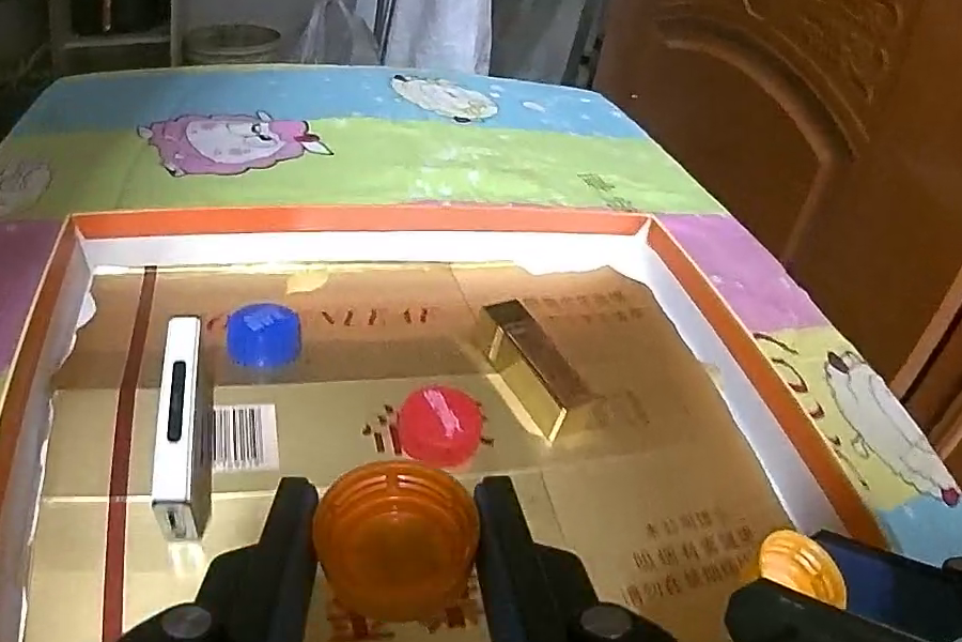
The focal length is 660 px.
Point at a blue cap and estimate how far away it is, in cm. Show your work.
Position in the image: (260, 329)
Opposite edges: (226, 335), (300, 335)
Apparent size = 300 - 226 = 74 px
Actual size ≈ 3.0 cm
Distance from the camera = focal length * actual size / apparent size = 660 * 3.0 / 74 = 26.8 cm
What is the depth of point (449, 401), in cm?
23.3
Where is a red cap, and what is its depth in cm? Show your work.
Position in the image: (438, 416)
Opposite edges: (397, 415), (480, 436)
Apparent size = sqrt((480 - 397)^2 + (436 - 415)^2) = 86 px
Actual size ≈ 3.0 cm
Distance from the camera = focal length * actual size / apparent size = 660 * 3.0 / 86 = 23.0 cm
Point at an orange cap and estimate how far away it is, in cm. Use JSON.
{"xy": [397, 526], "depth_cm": 11.2}
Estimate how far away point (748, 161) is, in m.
0.75
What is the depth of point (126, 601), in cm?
17.3
